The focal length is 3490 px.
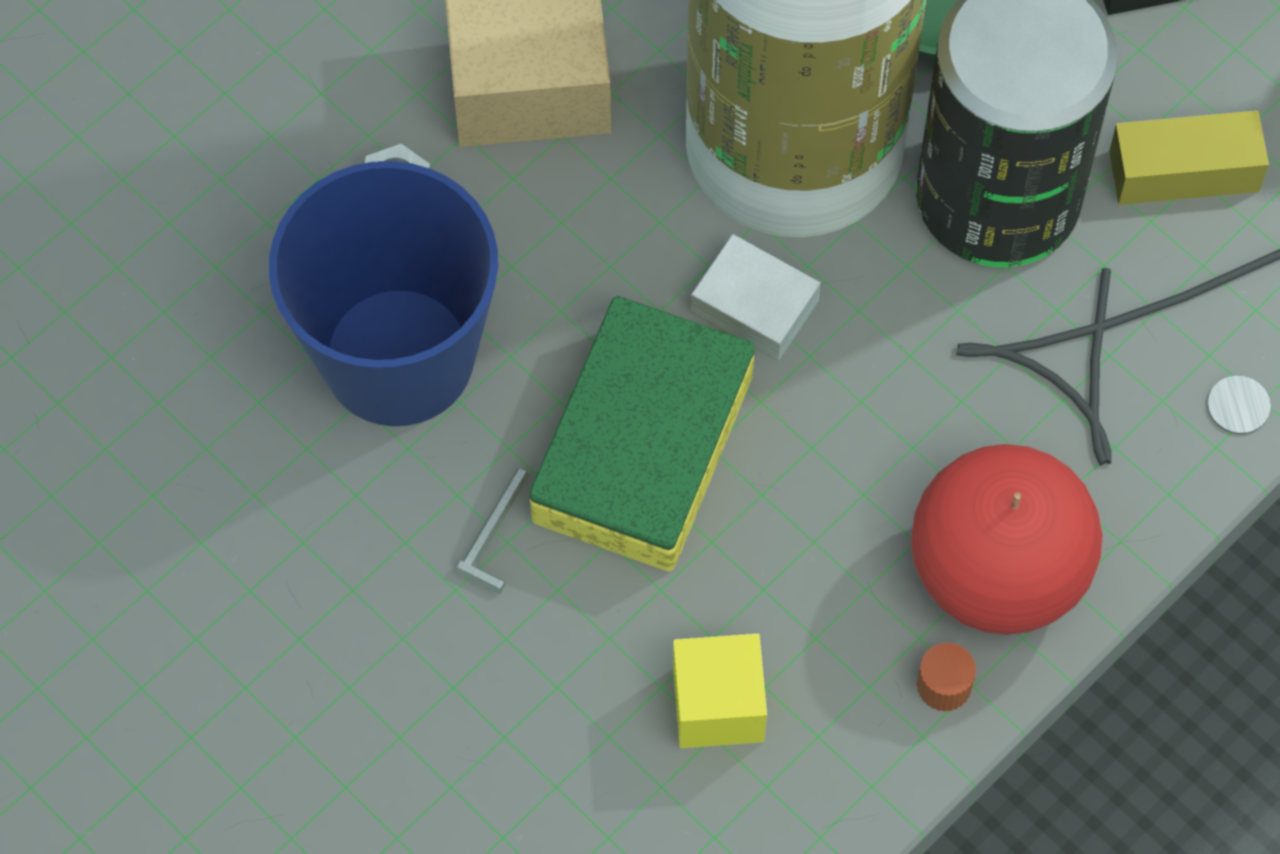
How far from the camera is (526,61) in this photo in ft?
4.485

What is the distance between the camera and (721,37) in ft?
4.157

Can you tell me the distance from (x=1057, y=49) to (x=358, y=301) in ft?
0.957

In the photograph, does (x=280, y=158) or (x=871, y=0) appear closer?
(x=871, y=0)

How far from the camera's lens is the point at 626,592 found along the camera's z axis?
1.325m

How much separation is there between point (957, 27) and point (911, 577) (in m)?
0.209

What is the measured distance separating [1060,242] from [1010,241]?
30mm

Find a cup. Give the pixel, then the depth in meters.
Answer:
[387, 286], 1.368 meters

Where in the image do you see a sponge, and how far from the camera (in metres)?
(642, 433), 1.320 metres

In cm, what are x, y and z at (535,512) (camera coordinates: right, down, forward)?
(-4.0, 3.2, 132.3)

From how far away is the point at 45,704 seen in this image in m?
1.308

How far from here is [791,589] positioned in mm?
1325

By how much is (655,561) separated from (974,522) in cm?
12.8

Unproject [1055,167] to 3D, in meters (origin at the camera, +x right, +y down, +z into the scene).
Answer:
(0.155, -0.097, 1.301)

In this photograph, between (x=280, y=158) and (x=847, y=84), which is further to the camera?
(x=280, y=158)

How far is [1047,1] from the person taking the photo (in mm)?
1286

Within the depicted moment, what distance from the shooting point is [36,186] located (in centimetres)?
139.4

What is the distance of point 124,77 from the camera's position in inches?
55.66

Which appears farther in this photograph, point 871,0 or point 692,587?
point 692,587
